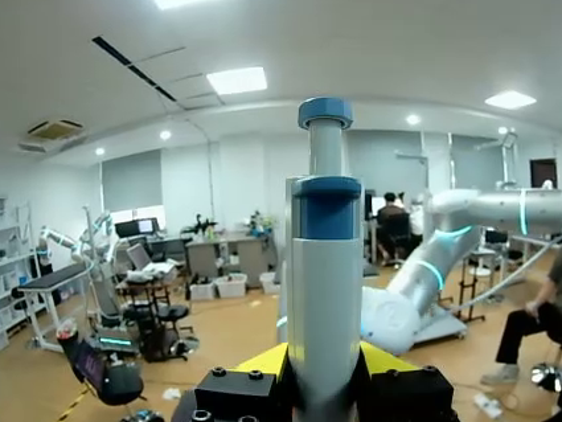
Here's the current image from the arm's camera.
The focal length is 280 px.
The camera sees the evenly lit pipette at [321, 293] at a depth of 0.08 m.
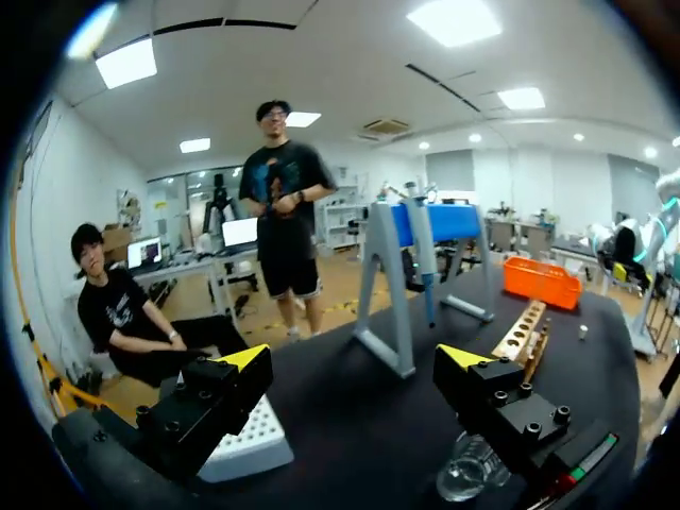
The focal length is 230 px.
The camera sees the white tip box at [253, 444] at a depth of 0.15 m.
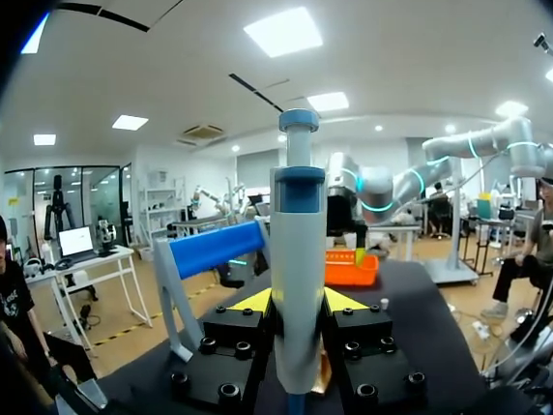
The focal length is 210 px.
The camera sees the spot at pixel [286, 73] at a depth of 2.19 m.
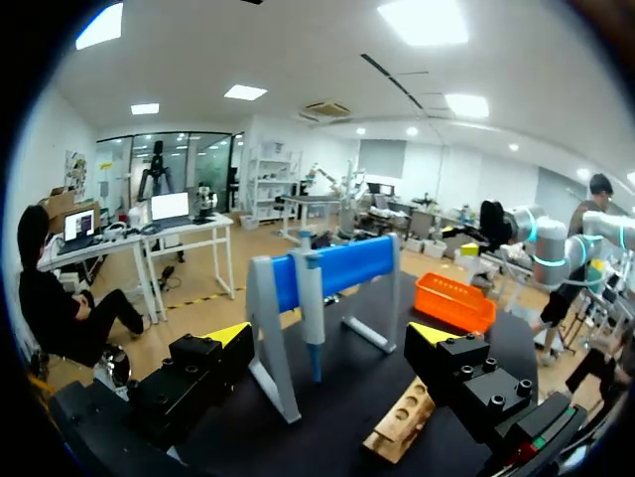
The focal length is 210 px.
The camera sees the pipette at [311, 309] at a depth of 0.25 m.
